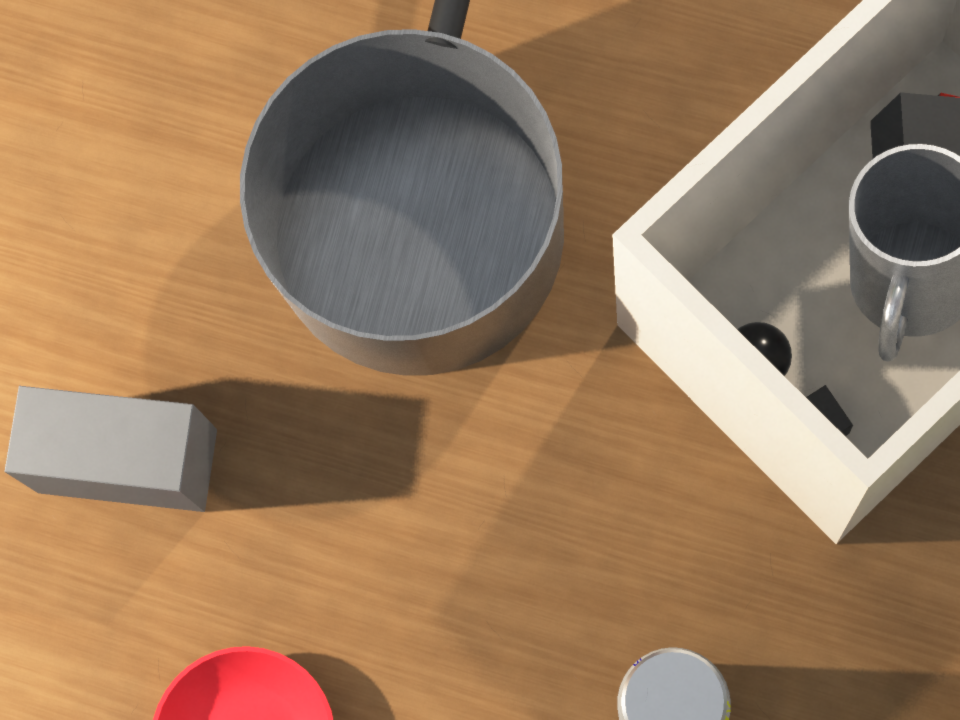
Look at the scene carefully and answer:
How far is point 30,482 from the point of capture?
147.8cm

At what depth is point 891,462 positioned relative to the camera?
4.169 feet

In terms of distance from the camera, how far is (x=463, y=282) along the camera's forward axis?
1533 millimetres

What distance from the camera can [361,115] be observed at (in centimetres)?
156.3

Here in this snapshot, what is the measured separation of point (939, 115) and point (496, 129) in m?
0.314

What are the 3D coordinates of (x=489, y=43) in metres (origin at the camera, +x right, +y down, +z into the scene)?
(0.006, -0.214, 1.572)

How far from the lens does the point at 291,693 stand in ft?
4.849

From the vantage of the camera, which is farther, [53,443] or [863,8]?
[53,443]

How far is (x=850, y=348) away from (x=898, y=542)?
0.423 ft

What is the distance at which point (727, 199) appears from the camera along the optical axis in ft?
4.643

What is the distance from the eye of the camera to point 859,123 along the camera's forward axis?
60.59 inches

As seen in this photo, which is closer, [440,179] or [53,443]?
[53,443]

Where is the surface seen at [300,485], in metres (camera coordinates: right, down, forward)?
(-0.117, 0.082, 1.515)

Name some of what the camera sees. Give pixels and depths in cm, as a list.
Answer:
- block (111, 448): 144.3 cm
- mug (908, 227): 141.8 cm

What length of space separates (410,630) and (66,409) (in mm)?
259

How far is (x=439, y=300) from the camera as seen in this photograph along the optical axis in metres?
1.532

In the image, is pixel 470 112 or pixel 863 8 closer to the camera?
pixel 863 8

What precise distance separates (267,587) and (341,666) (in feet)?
0.231
